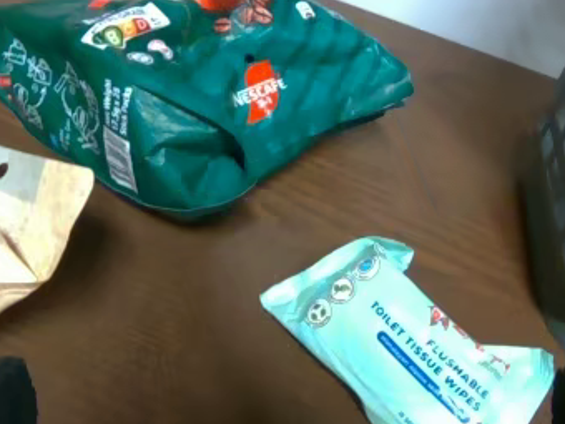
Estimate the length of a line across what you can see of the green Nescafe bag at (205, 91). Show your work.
Real size: about 22.9 cm
Endpoints: (26, 124), (394, 57)
Size in pixels = sqrt((394 - 26)^2 + (124 - 57)^2) = 374 px
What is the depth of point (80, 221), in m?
0.29
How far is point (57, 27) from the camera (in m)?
0.27
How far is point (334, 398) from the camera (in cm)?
25.1
